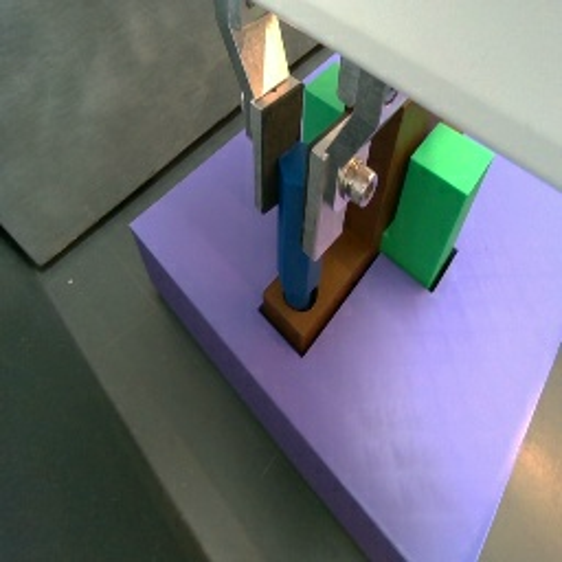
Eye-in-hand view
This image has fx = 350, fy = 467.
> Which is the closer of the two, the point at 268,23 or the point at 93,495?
The point at 268,23
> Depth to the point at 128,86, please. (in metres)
0.307 metres
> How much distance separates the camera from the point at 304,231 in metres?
0.135 metres
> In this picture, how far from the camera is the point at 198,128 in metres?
0.344 metres
